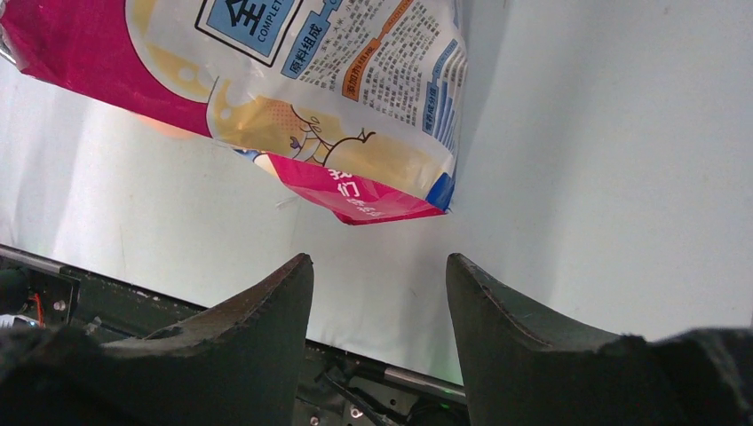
How big is the gap between the gripper tips and the bag at pixel <317, 82>? Give it in inches. Answer in JSON. -> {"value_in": 4.1}
